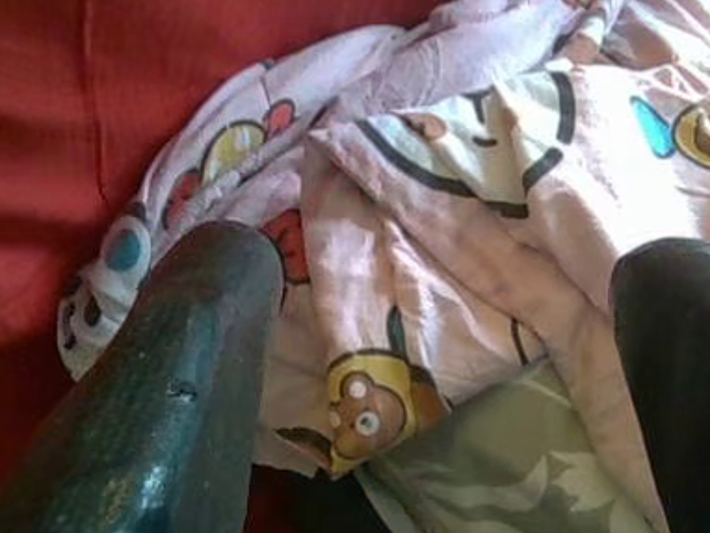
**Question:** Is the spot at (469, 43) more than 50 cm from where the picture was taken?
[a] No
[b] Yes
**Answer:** b

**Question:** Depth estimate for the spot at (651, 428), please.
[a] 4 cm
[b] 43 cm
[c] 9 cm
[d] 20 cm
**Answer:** c

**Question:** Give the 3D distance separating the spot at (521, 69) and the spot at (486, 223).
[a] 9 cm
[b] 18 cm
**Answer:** b

